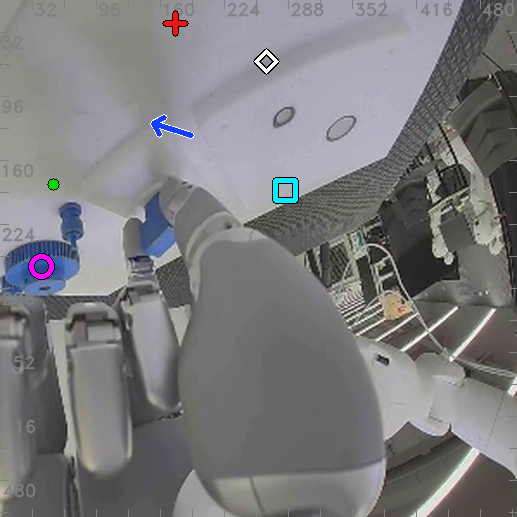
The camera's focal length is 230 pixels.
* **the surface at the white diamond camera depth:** 0.09 m
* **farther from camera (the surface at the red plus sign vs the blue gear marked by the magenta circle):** the blue gear marked by the magenta circle
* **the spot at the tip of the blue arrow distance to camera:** 0.09 m
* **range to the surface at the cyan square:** 0.22 m
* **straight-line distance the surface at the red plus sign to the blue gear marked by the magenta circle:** 0.16 m
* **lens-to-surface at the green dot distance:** 0.09 m
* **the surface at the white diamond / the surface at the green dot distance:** 0.12 m
